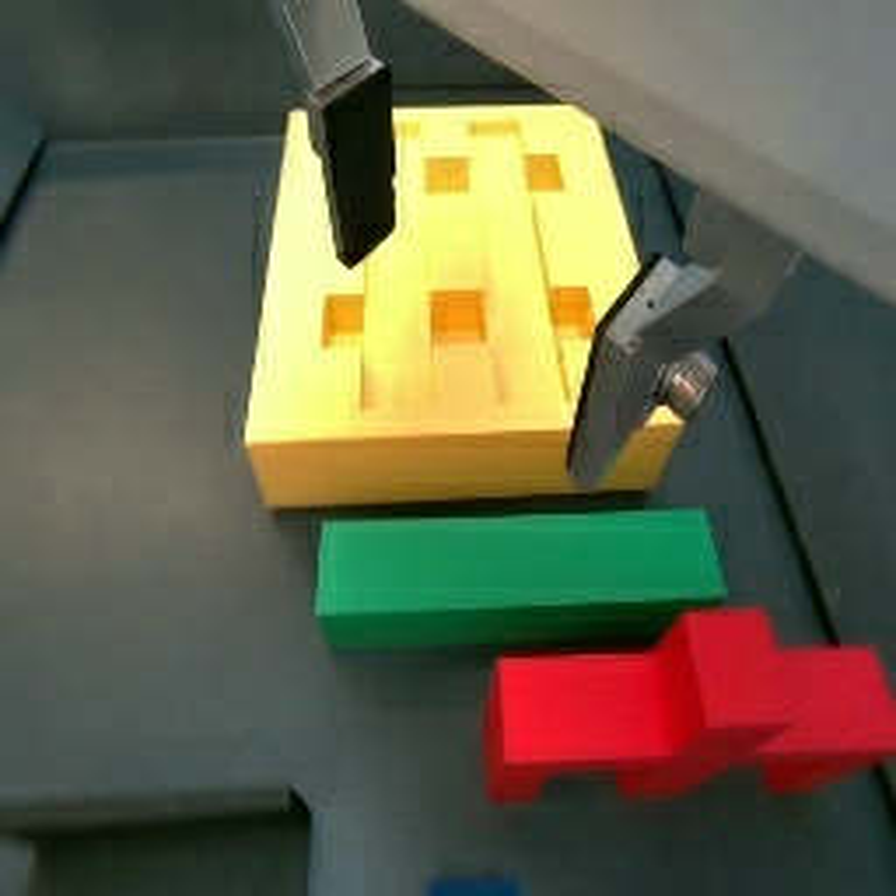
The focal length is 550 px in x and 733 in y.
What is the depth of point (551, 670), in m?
0.216
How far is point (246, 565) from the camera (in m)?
0.305
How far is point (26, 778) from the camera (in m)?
0.255
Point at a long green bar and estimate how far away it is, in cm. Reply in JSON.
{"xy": [484, 579], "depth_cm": 26.5}
